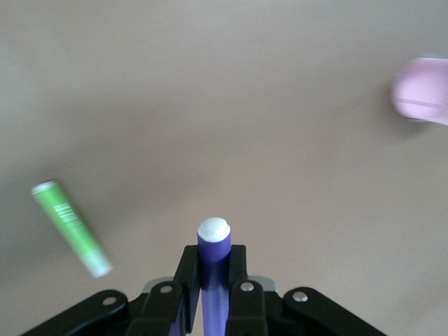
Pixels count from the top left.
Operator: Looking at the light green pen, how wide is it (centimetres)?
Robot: 3 cm
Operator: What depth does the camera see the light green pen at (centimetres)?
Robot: 36 cm
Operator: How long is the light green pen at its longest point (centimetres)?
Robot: 14 cm
